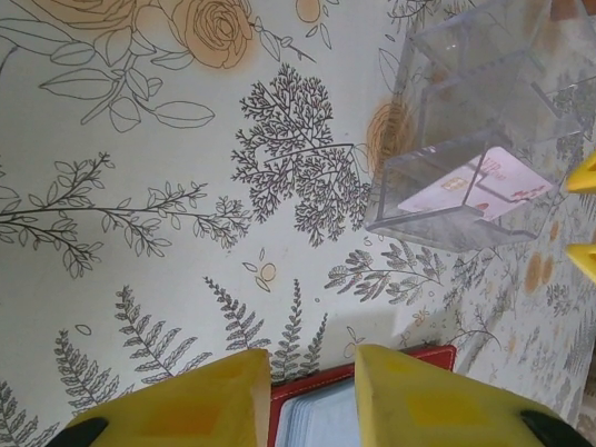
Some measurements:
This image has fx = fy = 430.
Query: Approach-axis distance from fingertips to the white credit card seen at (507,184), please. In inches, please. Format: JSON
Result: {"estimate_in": 5.2}
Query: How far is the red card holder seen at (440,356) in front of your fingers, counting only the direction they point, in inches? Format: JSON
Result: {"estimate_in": 5.1}
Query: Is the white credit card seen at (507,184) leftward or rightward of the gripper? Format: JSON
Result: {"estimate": "right"}
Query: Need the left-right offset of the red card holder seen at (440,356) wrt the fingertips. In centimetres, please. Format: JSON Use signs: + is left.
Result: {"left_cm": -8.1}
